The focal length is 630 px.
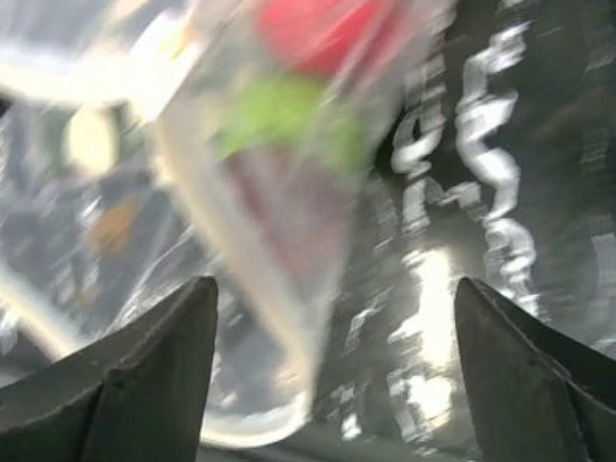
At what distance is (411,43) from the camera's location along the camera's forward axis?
335 mm

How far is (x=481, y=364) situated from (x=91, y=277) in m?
0.44

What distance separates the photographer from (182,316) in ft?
0.40

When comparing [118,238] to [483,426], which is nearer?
[483,426]

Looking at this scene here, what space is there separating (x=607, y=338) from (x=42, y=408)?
0.972ft

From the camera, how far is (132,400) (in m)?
0.09

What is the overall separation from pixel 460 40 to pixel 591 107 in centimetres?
7.7

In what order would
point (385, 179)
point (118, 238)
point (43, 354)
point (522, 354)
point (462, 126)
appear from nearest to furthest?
point (522, 354) < point (462, 126) < point (385, 179) < point (118, 238) < point (43, 354)

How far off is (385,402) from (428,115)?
0.17 m

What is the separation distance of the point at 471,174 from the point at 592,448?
0.28m

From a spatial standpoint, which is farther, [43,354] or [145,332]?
[43,354]

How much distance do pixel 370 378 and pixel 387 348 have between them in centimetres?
2.5

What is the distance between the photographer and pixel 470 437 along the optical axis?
35.7cm

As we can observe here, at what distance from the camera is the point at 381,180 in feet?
1.19

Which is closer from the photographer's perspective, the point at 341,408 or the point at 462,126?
the point at 462,126

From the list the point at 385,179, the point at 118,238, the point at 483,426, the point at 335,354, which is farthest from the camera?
the point at 118,238

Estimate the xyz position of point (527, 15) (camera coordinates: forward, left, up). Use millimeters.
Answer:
(305, -111, 109)

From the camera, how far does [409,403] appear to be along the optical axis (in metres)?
0.38

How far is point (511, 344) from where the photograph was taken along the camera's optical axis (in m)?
0.10

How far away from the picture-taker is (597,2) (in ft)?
0.94

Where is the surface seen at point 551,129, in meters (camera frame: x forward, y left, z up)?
(0.307, -0.123, 0.051)

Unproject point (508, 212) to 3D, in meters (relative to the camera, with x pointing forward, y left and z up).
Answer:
(0.325, -0.106, 0.010)

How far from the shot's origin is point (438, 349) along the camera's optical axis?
0.36 metres
